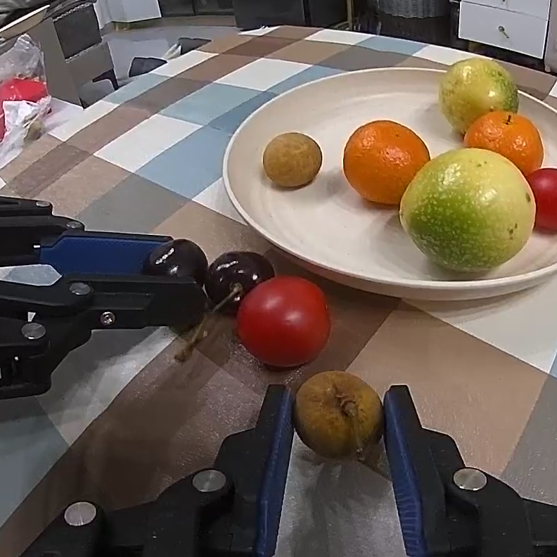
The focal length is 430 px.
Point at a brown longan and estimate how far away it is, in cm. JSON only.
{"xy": [337, 423], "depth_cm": 13.0}
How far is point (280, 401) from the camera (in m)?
0.114
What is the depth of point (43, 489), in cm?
14.7
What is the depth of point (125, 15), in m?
2.935
